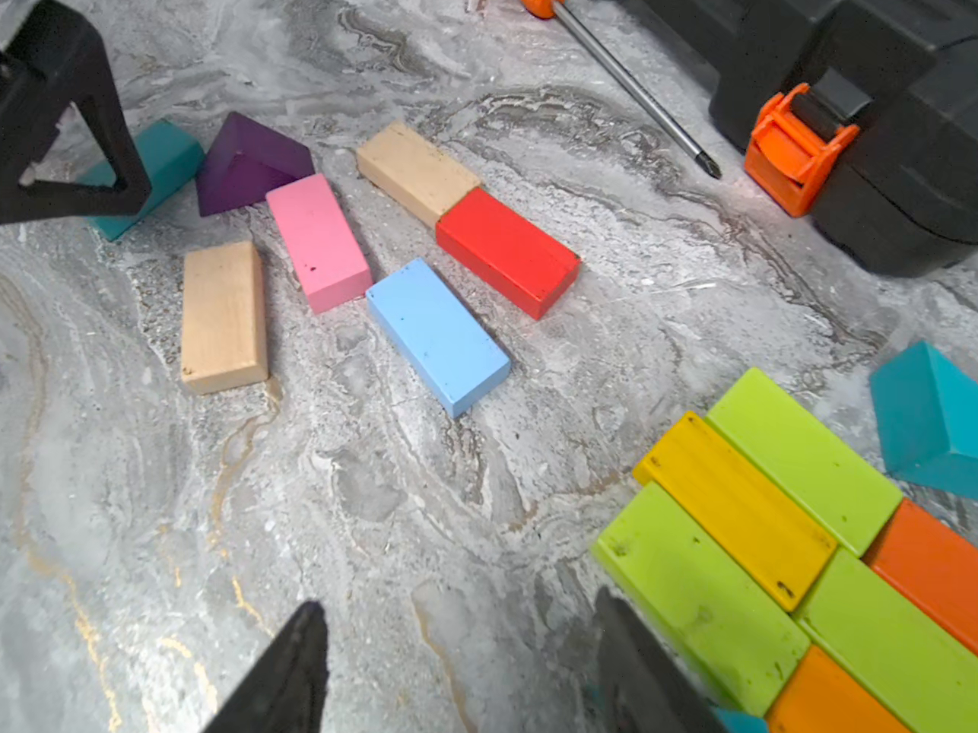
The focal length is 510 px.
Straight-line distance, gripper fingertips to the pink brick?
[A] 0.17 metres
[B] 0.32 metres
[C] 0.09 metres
[A]
